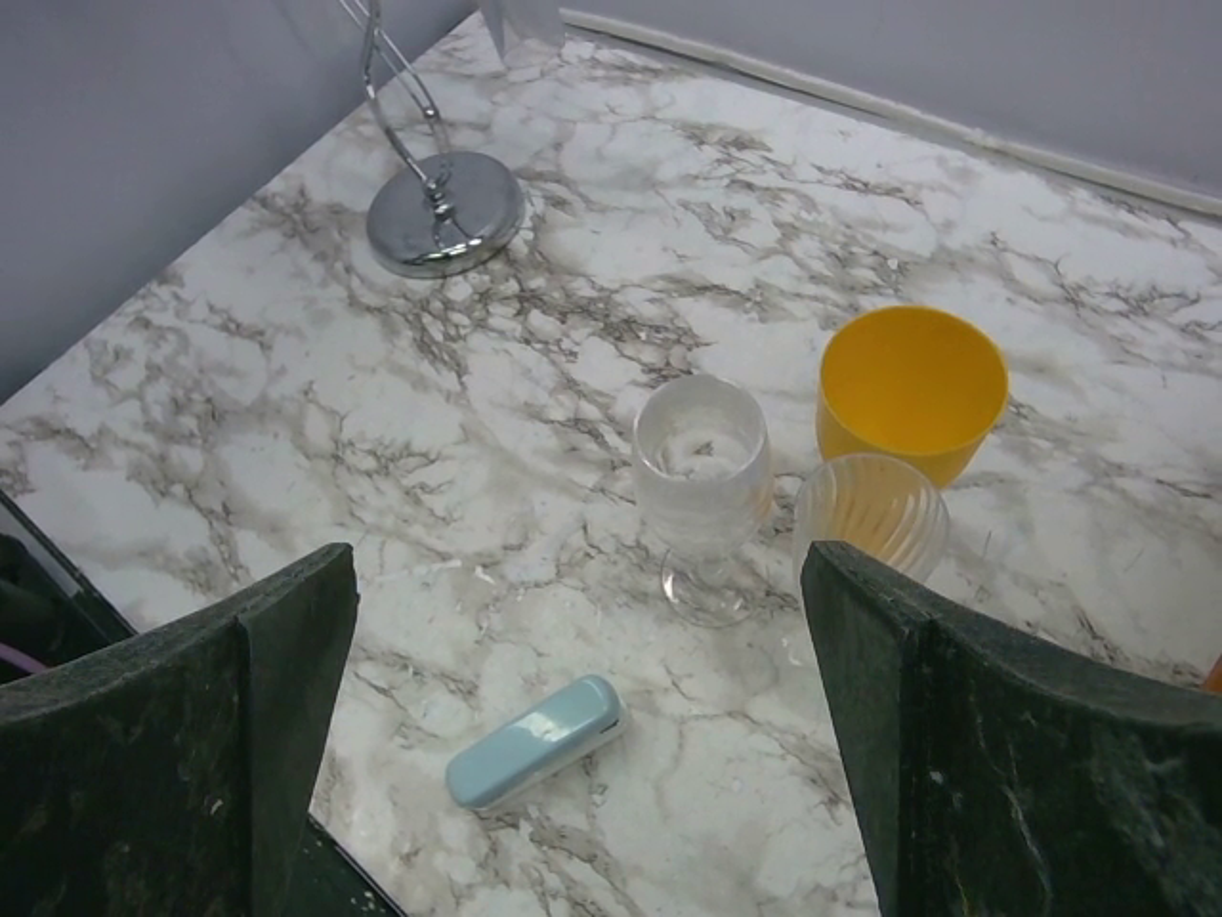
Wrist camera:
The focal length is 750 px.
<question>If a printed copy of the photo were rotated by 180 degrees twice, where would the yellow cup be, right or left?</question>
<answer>right</answer>
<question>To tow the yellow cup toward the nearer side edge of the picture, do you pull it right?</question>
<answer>yes</answer>
